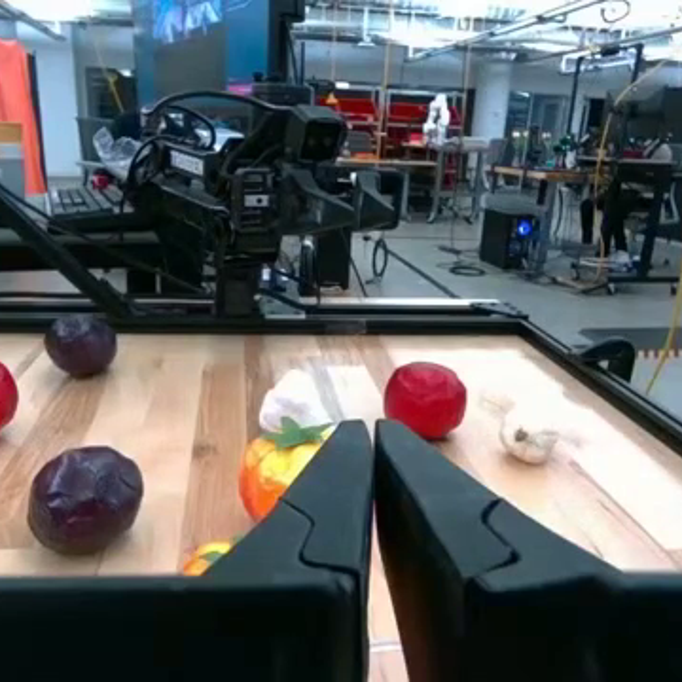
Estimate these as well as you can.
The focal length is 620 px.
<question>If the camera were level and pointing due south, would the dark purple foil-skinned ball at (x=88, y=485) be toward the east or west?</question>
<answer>East.</answer>
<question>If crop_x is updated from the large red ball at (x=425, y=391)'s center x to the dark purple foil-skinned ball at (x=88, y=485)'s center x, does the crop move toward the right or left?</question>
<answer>Left.</answer>
